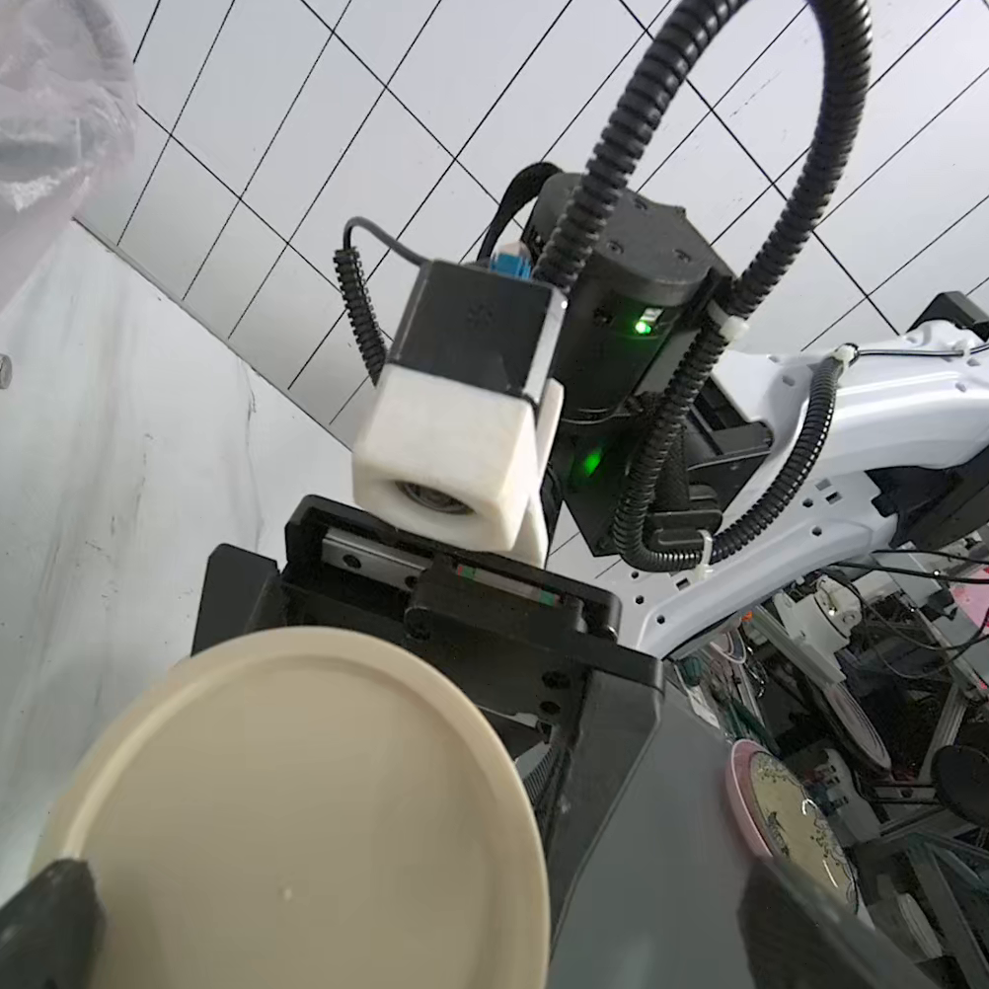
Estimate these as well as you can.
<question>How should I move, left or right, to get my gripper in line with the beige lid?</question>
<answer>left</answer>
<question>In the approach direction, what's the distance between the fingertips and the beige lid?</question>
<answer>1.2 cm</answer>
